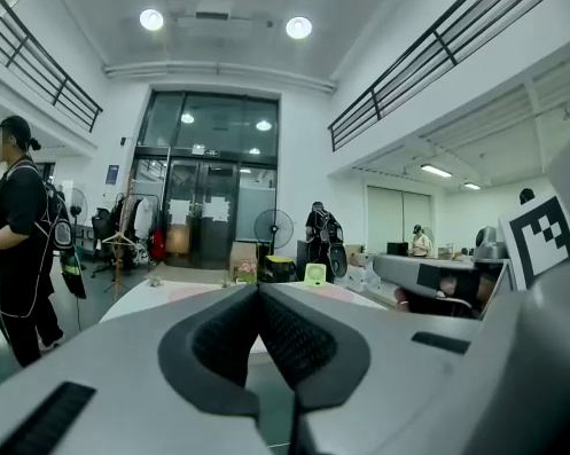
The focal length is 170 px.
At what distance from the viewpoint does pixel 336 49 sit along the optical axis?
310.5 centimetres

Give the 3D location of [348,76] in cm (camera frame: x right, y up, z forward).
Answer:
(187.9, 396.5, 360.2)

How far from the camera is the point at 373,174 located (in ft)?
16.76

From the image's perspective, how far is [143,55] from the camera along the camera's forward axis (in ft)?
8.20

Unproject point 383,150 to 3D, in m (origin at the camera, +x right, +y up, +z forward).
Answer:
(1.945, 1.403, 2.997)

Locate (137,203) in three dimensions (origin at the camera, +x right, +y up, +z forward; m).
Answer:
(-3.199, 0.428, 2.961)

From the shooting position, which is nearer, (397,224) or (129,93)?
(129,93)

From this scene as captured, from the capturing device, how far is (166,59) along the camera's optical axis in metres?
2.74

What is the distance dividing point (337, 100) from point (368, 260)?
4.45 meters

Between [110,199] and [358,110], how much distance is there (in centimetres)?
630.2

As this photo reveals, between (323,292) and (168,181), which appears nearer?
(323,292)

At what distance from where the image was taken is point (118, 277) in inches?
87.61

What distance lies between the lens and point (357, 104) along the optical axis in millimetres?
3444

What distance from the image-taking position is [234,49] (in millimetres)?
3191

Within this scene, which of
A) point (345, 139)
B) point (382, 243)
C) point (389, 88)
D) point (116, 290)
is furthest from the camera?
point (382, 243)

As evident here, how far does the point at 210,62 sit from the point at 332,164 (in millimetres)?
4304

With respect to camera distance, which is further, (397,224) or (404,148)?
(397,224)

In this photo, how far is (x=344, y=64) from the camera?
3527 mm

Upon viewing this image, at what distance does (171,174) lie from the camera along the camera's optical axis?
3670mm

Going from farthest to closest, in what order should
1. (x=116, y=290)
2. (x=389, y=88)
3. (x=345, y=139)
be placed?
1. (x=345, y=139)
2. (x=389, y=88)
3. (x=116, y=290)

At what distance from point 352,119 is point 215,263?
4.88 meters

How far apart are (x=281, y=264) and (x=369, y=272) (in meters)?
2.40

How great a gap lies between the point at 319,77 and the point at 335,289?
5.53 meters
